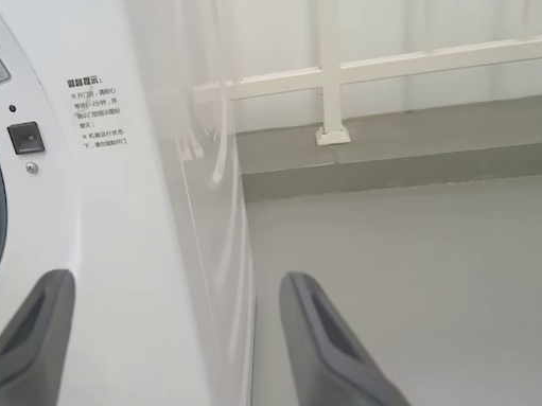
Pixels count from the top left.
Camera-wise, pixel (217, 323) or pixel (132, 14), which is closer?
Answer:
Pixel (132, 14).
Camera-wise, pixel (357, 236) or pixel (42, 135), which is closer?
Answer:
Pixel (42, 135).
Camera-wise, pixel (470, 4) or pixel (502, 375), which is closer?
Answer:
Pixel (502, 375).
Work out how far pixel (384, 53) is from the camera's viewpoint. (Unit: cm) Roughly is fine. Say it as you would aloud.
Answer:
One hundred thirteen centimetres.
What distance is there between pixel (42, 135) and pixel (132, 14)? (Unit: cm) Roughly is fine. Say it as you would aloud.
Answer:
Ten centimetres.
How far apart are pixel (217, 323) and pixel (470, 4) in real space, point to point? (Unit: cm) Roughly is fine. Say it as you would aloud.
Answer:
Ninety-one centimetres.
